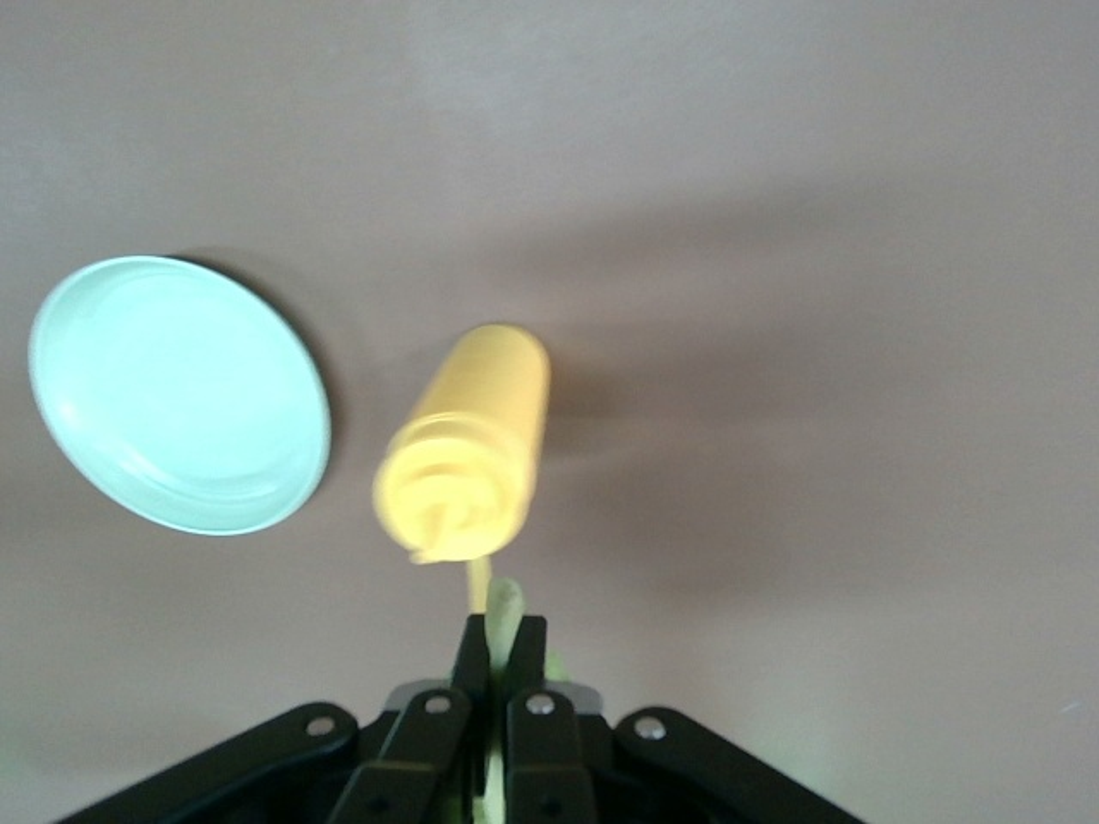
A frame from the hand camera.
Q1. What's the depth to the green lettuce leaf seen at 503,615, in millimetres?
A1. Somewhere near 152 mm.

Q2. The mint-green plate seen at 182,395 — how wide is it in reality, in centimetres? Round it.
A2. My estimate is 20 cm.

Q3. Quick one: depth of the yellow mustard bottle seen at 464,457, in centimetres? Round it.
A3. I'd estimate 27 cm.

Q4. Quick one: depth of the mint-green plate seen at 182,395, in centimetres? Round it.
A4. 46 cm or so.

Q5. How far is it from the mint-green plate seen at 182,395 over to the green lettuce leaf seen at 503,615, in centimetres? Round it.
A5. 39 cm or so.

